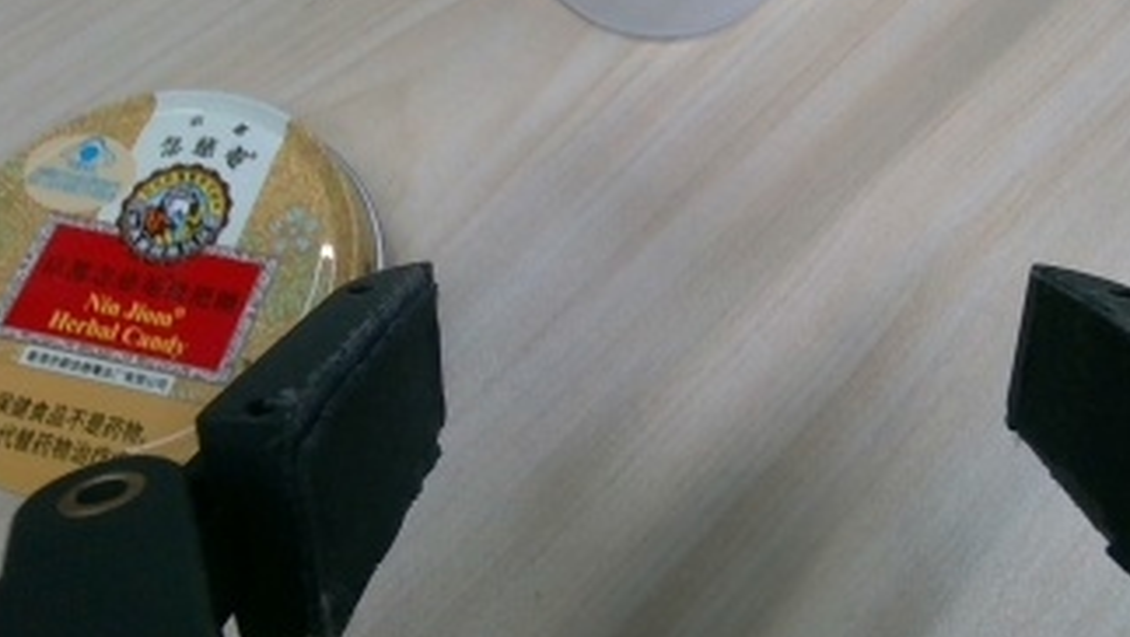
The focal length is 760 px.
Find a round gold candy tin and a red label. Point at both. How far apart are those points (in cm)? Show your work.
Round gold candy tin: at (152, 239), depth ≈ 12.2 cm
Red label: at (106, 302), depth ≈ 11.8 cm
Gap across the image ≈ 1.1 cm
Depth gap = 12.2 - 11.8 = 0.4 cm
Straight-line distance = sqrt(gap across the image^2 + depth gap^2) = sqrt(1.1^2 + 0.4^2) = 1.2 cm
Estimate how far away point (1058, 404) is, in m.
0.086
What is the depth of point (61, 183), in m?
0.126
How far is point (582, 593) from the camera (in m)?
0.125
